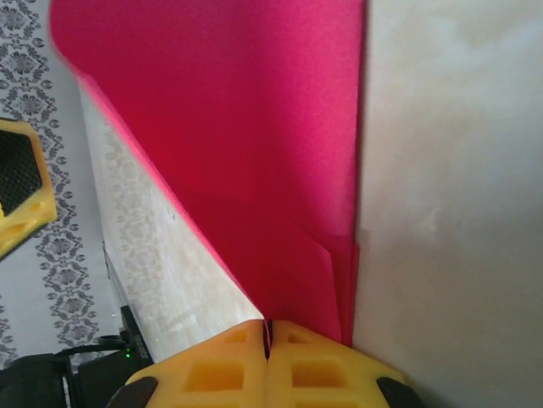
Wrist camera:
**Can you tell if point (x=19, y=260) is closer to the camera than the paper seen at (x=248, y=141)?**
no

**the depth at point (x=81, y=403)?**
33.5cm

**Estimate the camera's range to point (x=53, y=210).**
10.1cm

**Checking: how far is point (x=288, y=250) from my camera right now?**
8.2cm

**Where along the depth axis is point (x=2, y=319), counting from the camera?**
56.8cm

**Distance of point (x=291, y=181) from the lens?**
7.6cm

